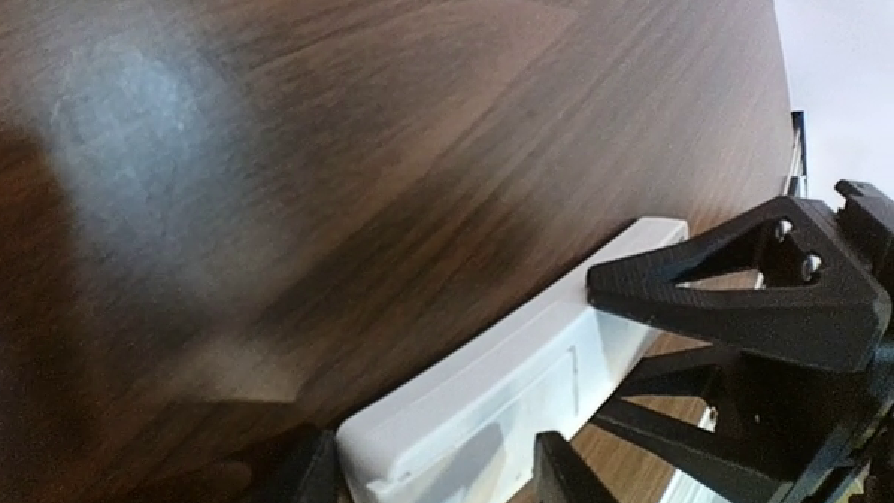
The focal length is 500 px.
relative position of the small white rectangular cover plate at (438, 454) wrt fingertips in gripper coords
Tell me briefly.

Travel 1mm to the right, 5mm up and 4mm back.

